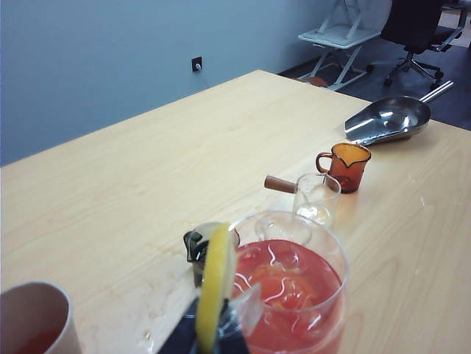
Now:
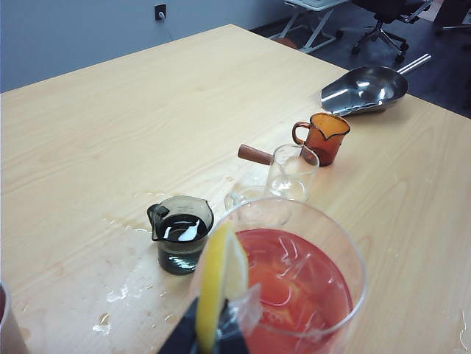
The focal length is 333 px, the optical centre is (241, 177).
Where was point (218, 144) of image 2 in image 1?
[247, 177]
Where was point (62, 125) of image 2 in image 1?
[112, 168]
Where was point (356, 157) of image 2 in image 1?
[382, 183]
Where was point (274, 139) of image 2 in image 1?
[300, 170]
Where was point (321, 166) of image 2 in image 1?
[345, 192]
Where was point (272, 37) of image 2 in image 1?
[303, 76]
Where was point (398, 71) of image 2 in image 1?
[421, 100]
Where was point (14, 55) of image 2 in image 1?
[70, 112]
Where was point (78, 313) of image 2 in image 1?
[125, 329]
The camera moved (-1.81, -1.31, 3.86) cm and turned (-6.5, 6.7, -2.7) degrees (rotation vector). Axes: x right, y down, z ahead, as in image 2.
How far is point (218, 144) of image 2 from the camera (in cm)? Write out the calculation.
In image 1: (247, 177)
Lens distortion: small
Corrected for the turn = (247, 177) rotated by (6.5, -6.7, 2.7) degrees = (209, 138)
Parallax in x = 209 - 218 = -9 px, too small to triangulate
Depth ≈ 51.9 cm
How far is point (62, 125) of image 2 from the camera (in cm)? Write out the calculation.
In image 1: (112, 168)
Lens distortion: small
Corrected for the turn = (112, 168) rotated by (6.5, -6.7, 2.7) degrees = (65, 121)
Parallax in y = 121 - 125 = -4 px, too small to triangulate
Depth ≈ 50.1 cm
